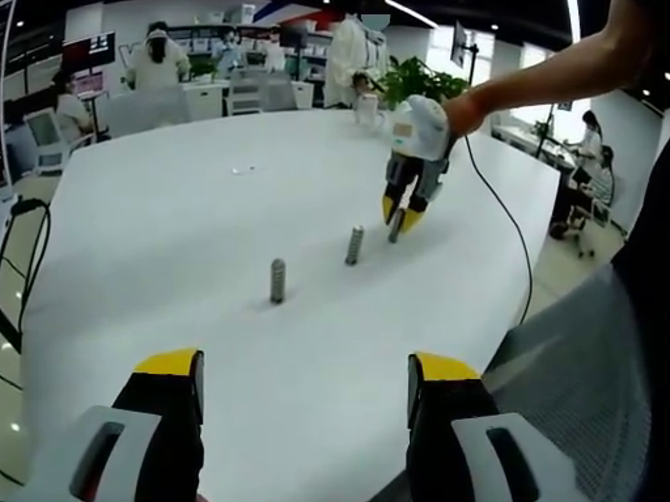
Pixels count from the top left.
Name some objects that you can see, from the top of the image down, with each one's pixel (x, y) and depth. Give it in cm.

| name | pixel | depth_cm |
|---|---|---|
| computer monitor | [295, 35] | 349.5 |
| computer monitor | [459, 37] | 157.8 |
| green potted plant | [199, 67] | 299.0 |
| green potted plant | [408, 77] | 79.3 |
| white office chair | [276, 89] | 254.2 |
| white office chair | [244, 97] | 267.1 |
| white office chair | [126, 114] | 97.2 |

